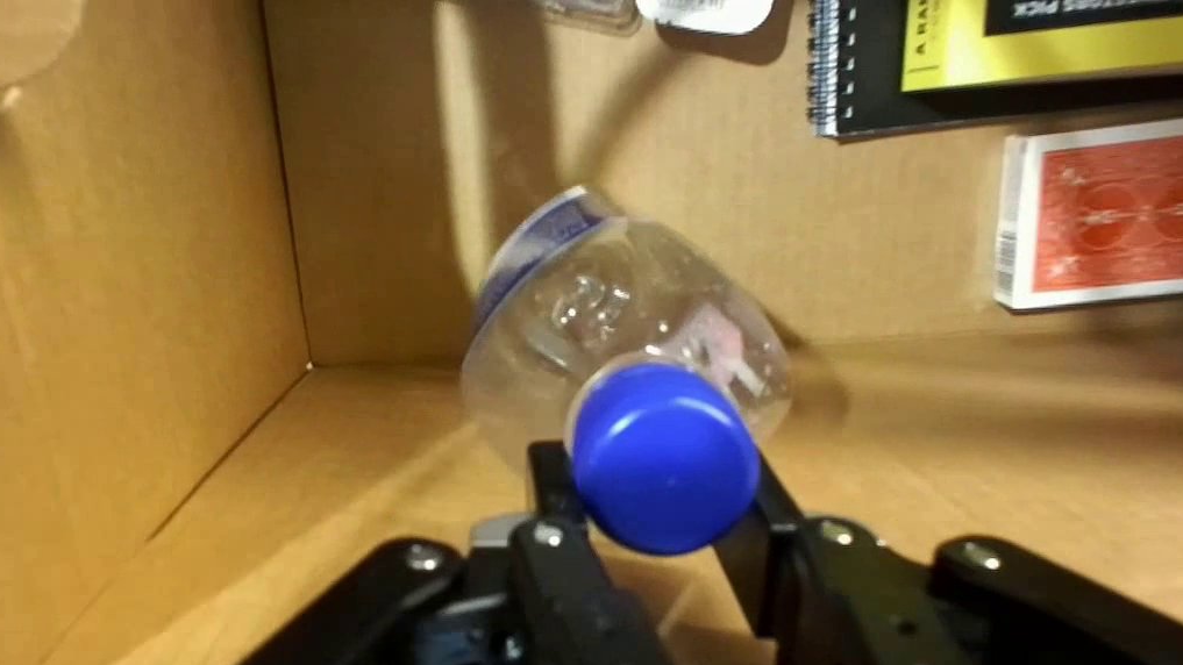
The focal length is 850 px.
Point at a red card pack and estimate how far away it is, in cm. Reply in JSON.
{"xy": [1128, 215], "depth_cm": 32.5}
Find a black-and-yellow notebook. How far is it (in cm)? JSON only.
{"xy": [1047, 59], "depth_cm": 28.6}
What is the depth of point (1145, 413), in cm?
25.7
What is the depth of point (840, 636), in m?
0.10
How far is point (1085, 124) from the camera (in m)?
0.32
